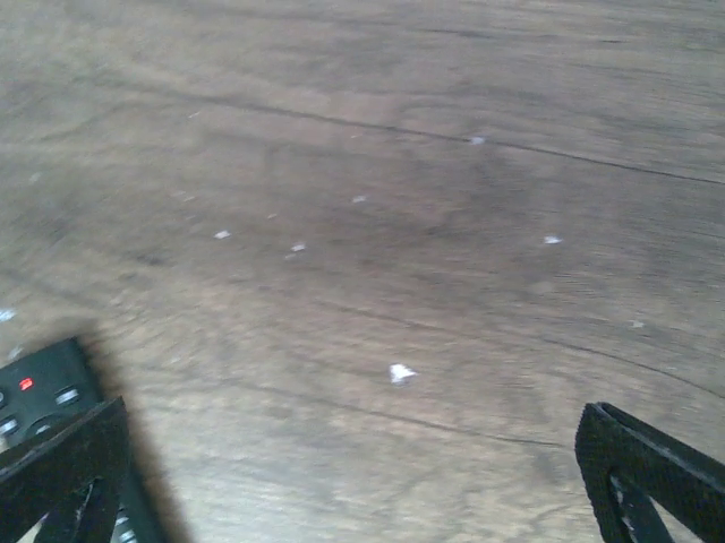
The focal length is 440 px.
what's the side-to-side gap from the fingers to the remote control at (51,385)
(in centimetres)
Around 12.3 centimetres to the left.

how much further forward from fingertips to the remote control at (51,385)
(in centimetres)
Around 6.3 centimetres to go.

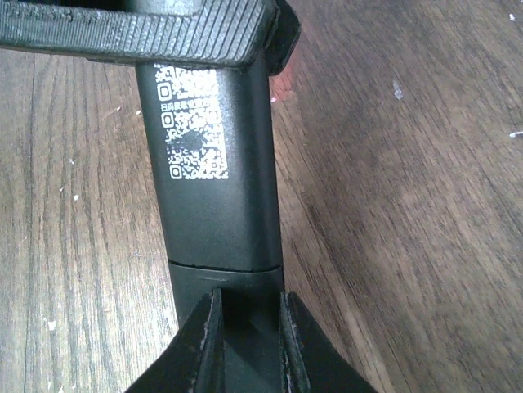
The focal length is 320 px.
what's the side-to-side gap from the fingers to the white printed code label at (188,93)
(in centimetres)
Around 2.0 centimetres to the left.

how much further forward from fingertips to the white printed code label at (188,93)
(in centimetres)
Around 1.3 centimetres to go.

